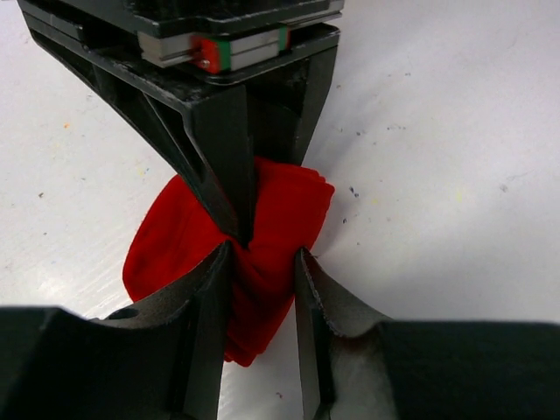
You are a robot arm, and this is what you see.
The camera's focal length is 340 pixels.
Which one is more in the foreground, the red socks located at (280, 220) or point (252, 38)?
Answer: The nearer one is point (252, 38).
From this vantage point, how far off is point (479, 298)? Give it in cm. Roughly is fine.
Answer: 16 cm or so.
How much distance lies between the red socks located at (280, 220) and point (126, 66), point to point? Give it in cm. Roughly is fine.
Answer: Looks like 8 cm.
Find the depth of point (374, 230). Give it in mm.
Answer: 170 mm or so.
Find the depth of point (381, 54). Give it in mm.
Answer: Roughly 199 mm from the viewpoint.
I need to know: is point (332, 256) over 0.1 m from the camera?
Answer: yes
